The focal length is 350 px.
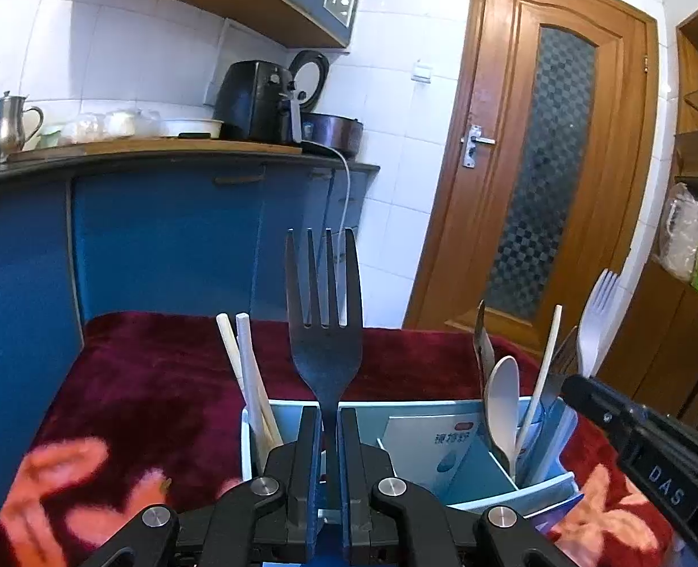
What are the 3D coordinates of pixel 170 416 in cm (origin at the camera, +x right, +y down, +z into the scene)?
(-14.4, 10.4, 24.2)

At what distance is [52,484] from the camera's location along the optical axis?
0.471 feet

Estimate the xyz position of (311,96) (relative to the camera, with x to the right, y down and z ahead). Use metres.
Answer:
(-0.150, -0.812, 1.361)

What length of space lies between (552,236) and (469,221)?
1.176ft

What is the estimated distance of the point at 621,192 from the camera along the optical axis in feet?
3.555

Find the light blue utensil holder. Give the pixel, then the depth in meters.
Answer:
(414,409), 0.162 meters

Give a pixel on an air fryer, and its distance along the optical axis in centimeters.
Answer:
(254,101), 92.3 centimeters

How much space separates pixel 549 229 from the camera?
1253 mm

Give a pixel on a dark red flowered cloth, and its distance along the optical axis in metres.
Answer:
[141, 392], 0.257 metres

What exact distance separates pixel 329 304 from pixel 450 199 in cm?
133.6

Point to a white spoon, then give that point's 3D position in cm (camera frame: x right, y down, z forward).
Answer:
(502, 398), at (8.1, 5.7, 16.3)

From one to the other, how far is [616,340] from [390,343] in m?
1.249

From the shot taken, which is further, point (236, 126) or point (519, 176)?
point (519, 176)

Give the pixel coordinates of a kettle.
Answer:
(1, 127)

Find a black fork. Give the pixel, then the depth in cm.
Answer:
(323,335), 13.1 cm

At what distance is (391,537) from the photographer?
61mm

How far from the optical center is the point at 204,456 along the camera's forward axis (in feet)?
0.707

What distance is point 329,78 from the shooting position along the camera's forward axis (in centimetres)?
138.6

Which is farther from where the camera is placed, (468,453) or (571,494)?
(468,453)

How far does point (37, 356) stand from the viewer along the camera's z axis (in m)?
0.330

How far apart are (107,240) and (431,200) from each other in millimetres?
1229

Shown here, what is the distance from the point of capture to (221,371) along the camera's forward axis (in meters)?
0.312

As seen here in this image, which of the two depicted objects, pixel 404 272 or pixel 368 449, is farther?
pixel 404 272
